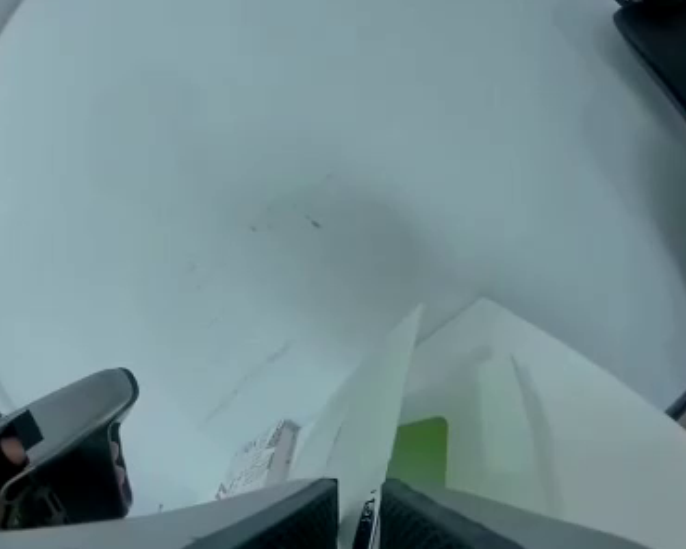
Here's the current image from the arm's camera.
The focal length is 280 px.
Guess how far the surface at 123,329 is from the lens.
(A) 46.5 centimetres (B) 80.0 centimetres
(A) 46.5 centimetres
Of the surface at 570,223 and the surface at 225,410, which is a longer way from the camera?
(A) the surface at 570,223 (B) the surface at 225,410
(B) the surface at 225,410
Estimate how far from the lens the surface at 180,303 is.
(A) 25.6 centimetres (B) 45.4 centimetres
(B) 45.4 centimetres
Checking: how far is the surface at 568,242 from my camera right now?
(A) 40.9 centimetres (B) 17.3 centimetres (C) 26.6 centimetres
(A) 40.9 centimetres
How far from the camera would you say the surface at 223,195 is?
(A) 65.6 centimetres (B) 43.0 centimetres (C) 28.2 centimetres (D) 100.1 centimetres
(B) 43.0 centimetres
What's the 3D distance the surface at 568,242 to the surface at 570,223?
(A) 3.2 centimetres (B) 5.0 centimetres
(A) 3.2 centimetres
